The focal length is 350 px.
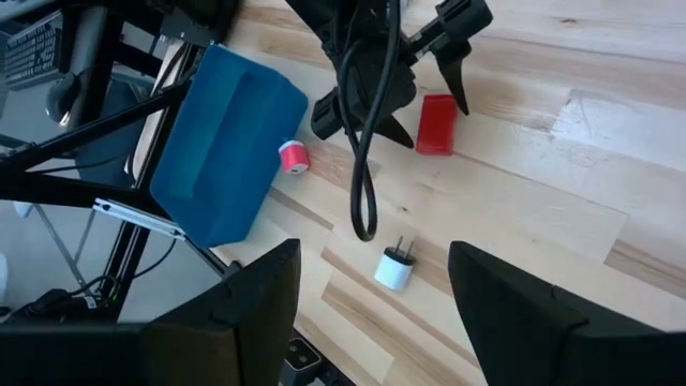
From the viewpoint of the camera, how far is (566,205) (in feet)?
0.98

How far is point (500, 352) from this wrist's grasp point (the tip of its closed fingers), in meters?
0.04

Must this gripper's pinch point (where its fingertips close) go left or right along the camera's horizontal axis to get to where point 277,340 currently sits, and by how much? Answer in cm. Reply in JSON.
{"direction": "left", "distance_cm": 2.6}

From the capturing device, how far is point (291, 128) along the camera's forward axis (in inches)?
18.80

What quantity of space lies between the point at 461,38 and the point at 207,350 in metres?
0.29

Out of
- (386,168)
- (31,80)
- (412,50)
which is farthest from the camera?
(31,80)

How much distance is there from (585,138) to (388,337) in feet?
0.88

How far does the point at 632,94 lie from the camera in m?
0.28

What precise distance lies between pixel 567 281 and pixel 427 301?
0.417 feet

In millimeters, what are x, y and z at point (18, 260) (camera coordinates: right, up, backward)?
(-3308, -661, -3510)

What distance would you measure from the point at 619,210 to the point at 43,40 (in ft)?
4.04

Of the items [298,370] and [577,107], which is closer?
[577,107]

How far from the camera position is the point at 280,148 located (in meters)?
0.46

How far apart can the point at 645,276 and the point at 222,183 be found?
524 mm

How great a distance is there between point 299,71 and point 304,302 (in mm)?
322

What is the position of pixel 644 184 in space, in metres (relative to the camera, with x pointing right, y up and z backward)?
(0.239, 0.008, -0.272)

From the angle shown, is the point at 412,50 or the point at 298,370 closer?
the point at 412,50

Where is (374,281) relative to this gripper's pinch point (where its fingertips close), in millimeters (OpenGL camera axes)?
(24, -78, -281)

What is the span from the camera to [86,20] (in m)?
0.83

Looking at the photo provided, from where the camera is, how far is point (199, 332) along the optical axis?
4.7 centimetres

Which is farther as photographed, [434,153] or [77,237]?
[77,237]

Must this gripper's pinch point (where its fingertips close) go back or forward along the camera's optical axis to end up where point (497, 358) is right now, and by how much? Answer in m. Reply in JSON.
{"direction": "back", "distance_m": 0.030}

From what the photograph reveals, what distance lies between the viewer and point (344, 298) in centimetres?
40.9

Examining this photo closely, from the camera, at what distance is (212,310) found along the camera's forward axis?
62 mm

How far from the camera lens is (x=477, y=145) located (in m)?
0.35

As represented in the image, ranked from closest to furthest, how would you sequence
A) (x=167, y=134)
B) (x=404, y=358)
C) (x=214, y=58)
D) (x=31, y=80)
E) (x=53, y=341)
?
(x=53, y=341) < (x=404, y=358) < (x=214, y=58) < (x=167, y=134) < (x=31, y=80)

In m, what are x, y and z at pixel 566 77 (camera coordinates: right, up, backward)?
(0.202, 0.107, -0.313)
